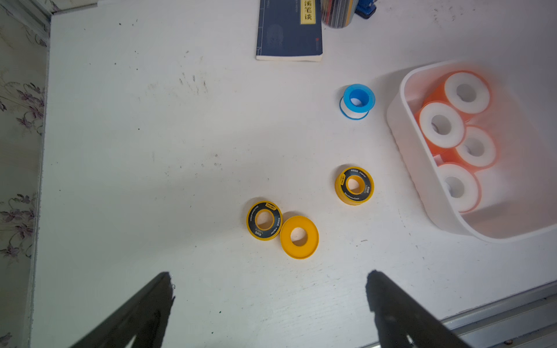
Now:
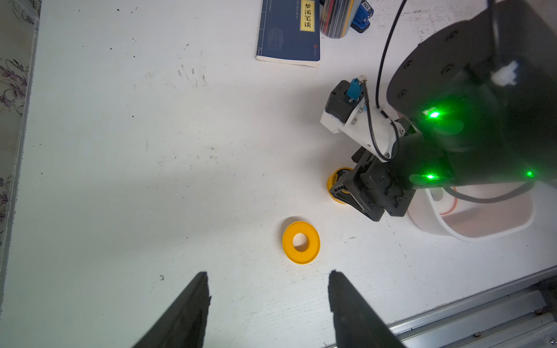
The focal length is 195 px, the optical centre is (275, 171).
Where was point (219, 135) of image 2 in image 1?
[222, 141]
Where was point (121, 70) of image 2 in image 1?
[126, 84]
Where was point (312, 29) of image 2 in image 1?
[313, 21]
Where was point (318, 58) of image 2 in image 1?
[320, 52]
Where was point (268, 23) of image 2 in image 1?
[267, 20]
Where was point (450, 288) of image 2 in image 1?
[475, 292]
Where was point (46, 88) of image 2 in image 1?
[59, 108]
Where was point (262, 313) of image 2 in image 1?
[273, 320]
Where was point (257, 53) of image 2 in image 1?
[256, 53]
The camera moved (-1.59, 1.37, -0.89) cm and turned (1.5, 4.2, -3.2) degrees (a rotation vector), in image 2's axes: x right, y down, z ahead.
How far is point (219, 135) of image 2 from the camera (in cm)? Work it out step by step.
Match in image 1: (222, 141)
Lens distortion: small
With the camera's turn undone = (222, 141) rotated by (-1.5, -4.2, 3.2) degrees = (208, 142)
Shift in x = 208 - 219 = -11 px
Pixels from centre = 208 - 275 = -67 px
Depth = (focal length * move right - pixels from centre * move ahead) / shift = (195 * (-1.59) - (-67) * (-0.89)) / (-11) = (-310.05 - 59.63) / (-11) = -369.68 / (-11) = 33.6 cm
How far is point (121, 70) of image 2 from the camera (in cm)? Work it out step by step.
Match in image 1: (126, 84)
Lens distortion: small, but non-square pixels can throw off triangulation
Depth by eye ≈ 36.7 cm
